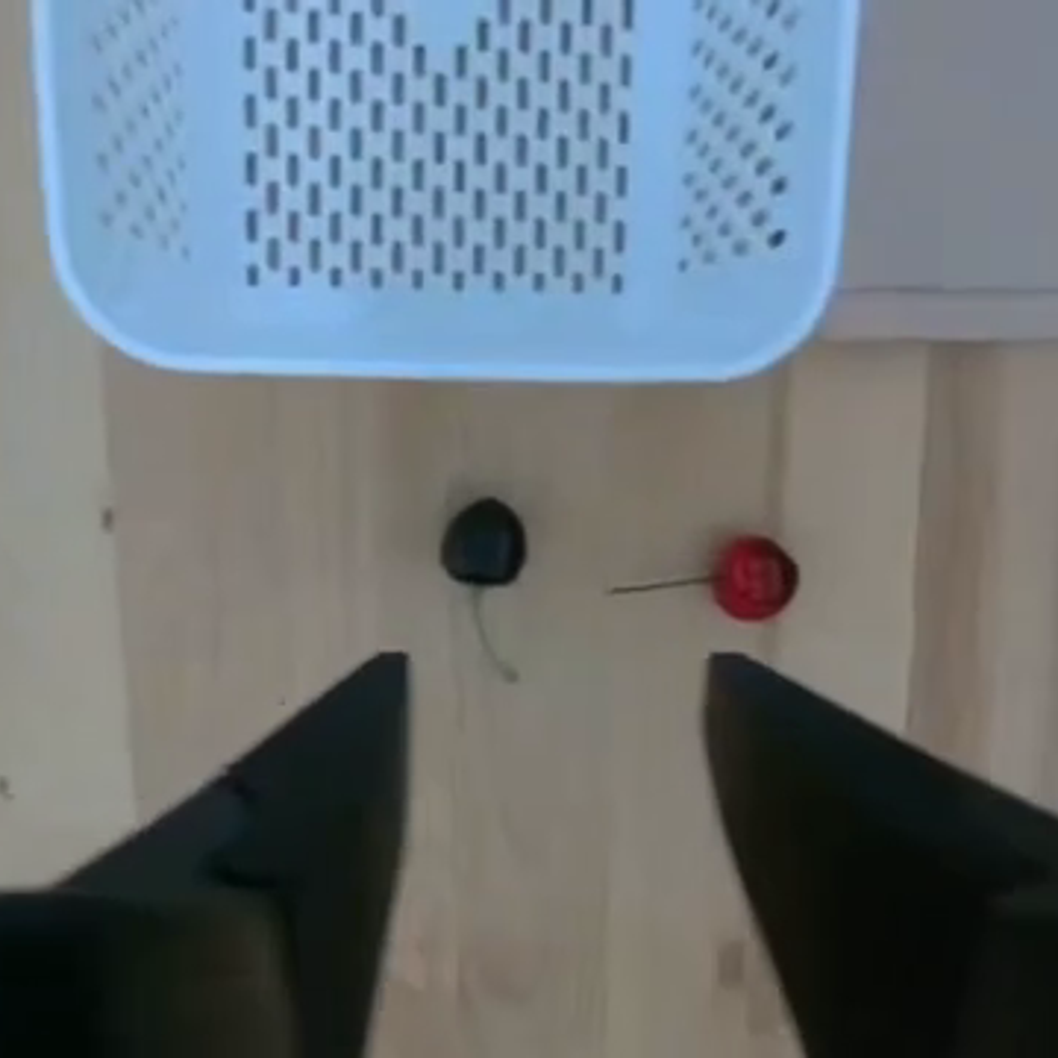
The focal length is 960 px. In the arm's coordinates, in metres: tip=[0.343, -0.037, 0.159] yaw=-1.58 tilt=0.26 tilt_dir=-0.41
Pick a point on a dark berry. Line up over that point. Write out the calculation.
Dark berry: at (486, 542)
Spot straight below the gripper: (463, 551)
Error right in the image: about 0.006 m
Error up in the image: about 0.002 m
Image right, in the arm's axes = (cos(yaw), sin(yaw)) = (cos(-1.58), sin(-1.58)) = (-0.009, -1.000)
Image up, in the arm's axes = (-sin(yaw), cos(yaw)) = (1.000, -0.009)
Move = error right * image right + error up * image up = 0.006 * (-0.009, -1.000) + 0.002 * (1.000, -0.009) = (0.002, -0.006) m
Goal = tip + move = (0.343, -0.037) + (0.002, -0.006) = (0.345, -0.043) m
Length of the move = sqrt(0.002^2 + (-0.006)^2) = 0.006 m
Lined up before moving (within 0.02 m)? 0.006 < 0.02, so yes
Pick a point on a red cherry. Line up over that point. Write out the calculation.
Red cherry: at (753, 577)
Spot straight below the gripper: (463, 551)
Error right in the image: about 0.081 m
Error up in the image: about -0.008 m
Image right, in the arm's axes = (cos(yaw), sin(yaw)) = (cos(-1.58), sin(-1.58)) = (-0.009, -1.000)
Image up, in the arm's axes = (-sin(yaw), cos(yaw)) = (1.000, -0.009)
Move = error right * image right + error up * image up = 0.081 * (-0.009, -1.000) + (-0.008) * (1.000, -0.009) = (-0.009, -0.081) m
Goal = tip + move = (0.343, -0.037) + (-0.009, -0.081) = (0.334, -0.118) m
Length of the move = sqrt((-0.009)^2 + (-0.081)^2) = 0.081 m
Lined up before moving (within 0.02 m)? 0.081 >= 0.02, so no
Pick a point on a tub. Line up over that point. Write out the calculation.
Tub: at (448, 177)
Spot straight below the gripper: (463, 551)
Error right in the image: about -0.003 m
Error up in the image: about 0.097 m
Image right, in the arm's axes = (cos(yaw), sin(yaw)) = (cos(-1.58), sin(-1.58)) = (-0.009, -1.000)
Image up, in the arm's axes = (-sin(yaw), cos(yaw)) = (1.000, -0.009)
Move = error right * image right + error up * image up = -0.003 * (-0.009, -1.000) + 0.097 * (1.000, -0.009) = (0.097, 0.002) m
Goal = tip + move = (0.343, -0.037) + (0.097, 0.002) = (0.440, -0.035) m
Length of the move = sqrt(0.097^2 + 0.002^2) = 0.097 m
Lined up before moving (within 0.02 m)? 0.097 >= 0.02, so no
